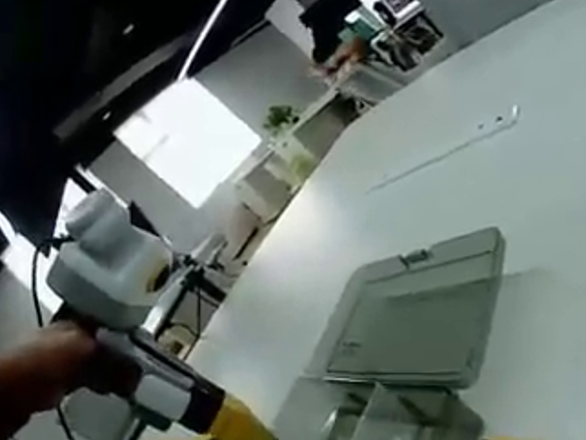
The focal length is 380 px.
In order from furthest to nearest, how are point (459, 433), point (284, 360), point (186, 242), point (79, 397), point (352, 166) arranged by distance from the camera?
point (186, 242)
point (79, 397)
point (352, 166)
point (284, 360)
point (459, 433)

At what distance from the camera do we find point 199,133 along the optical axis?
522.0 cm

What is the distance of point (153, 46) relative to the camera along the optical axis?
420.8cm

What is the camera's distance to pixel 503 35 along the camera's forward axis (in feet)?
2.536

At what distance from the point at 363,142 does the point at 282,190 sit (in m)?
3.957

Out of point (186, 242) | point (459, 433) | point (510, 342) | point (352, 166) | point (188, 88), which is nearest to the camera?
point (459, 433)

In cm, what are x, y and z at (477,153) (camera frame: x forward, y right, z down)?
(44.9, 23.3, -9.1)

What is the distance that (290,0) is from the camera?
5.441 metres

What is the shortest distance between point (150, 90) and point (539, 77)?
535.6cm

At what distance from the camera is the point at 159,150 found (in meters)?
4.924

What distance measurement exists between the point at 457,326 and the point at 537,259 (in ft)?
0.307

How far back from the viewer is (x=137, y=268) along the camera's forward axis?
0.223m

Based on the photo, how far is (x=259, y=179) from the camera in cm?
488.3

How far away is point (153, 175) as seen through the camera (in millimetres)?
4812

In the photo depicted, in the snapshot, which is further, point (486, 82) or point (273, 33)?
point (273, 33)

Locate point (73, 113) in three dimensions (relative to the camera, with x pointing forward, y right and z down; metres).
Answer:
(3.825, -2.552, -1.301)

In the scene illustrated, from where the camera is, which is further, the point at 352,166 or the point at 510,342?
the point at 352,166

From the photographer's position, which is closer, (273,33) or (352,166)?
(352,166)

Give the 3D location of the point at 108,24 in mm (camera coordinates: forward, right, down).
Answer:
(3216, -1902, -2027)

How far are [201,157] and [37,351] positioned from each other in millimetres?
5179

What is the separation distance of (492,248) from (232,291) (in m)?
0.777

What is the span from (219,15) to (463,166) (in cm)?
513.5

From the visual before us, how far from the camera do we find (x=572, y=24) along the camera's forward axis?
505 mm
